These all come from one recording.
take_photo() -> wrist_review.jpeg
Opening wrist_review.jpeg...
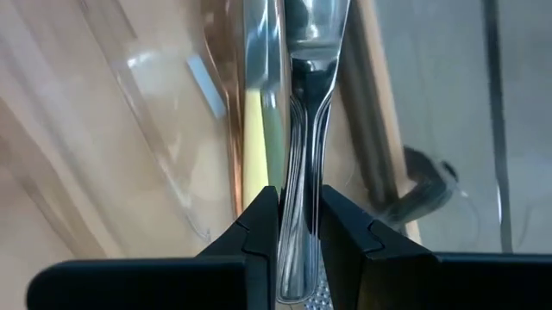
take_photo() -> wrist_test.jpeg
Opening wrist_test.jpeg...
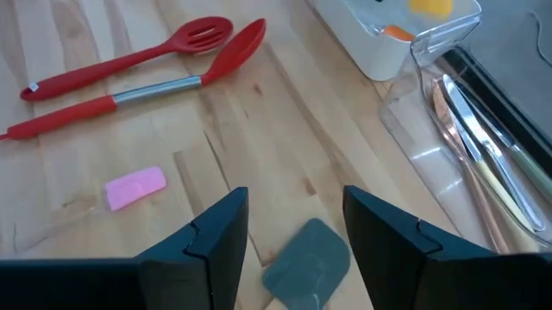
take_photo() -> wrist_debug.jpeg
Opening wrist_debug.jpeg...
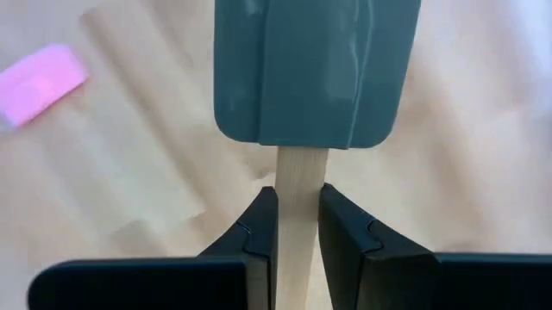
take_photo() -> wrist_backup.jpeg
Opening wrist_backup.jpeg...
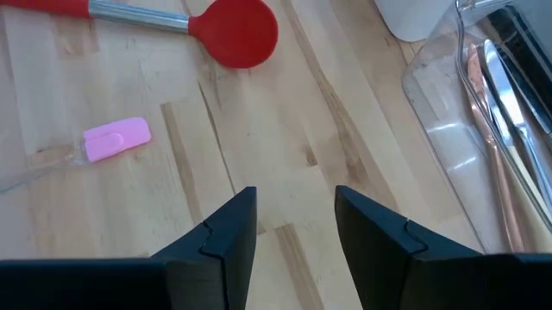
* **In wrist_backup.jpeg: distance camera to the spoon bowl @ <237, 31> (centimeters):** 28
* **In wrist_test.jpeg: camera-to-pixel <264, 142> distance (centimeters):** 34
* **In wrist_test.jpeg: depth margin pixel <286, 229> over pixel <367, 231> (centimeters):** 21
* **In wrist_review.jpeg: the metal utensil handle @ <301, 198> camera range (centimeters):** 10
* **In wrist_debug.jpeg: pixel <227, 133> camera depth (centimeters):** 10
